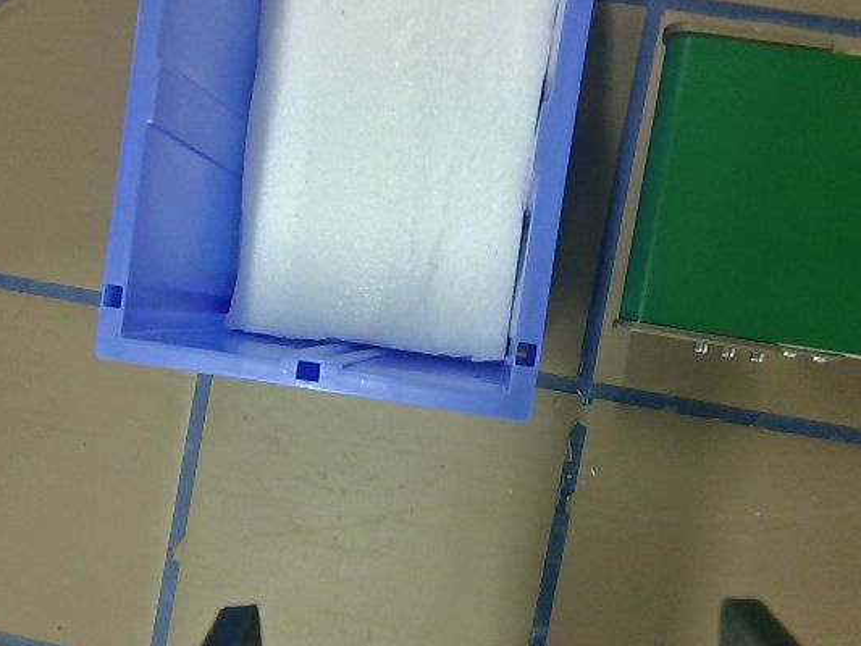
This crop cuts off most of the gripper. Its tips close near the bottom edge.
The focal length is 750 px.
Left or right of the gripper: the blue bin @ x=172, y=260? Tell me briefly.
=> Should be left.
Tell me whether the jaws would still fall short of the blue bin @ x=172, y=260 once pushed 5.4 inches along their axis.
=> yes
